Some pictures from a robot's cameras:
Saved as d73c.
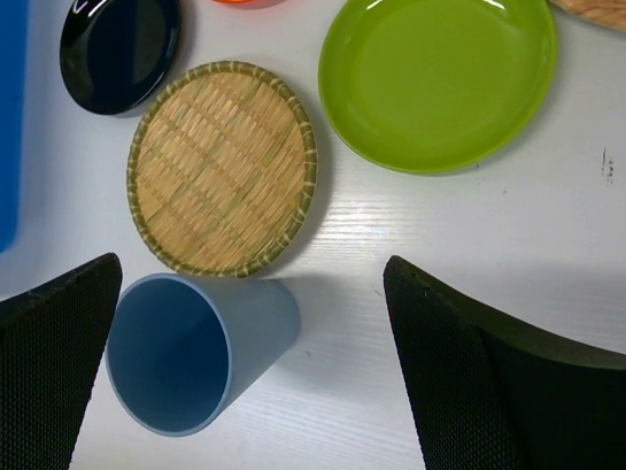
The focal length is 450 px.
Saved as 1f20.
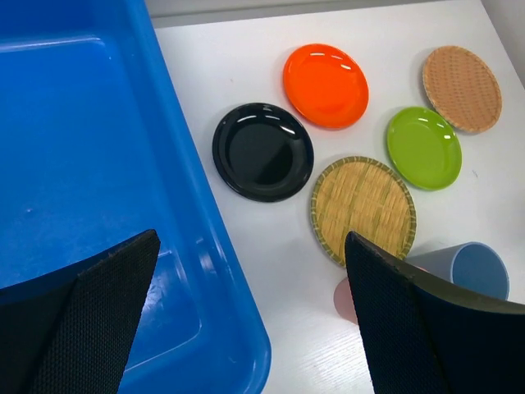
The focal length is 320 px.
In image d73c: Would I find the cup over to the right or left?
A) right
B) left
B
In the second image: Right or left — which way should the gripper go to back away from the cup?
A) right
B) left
B
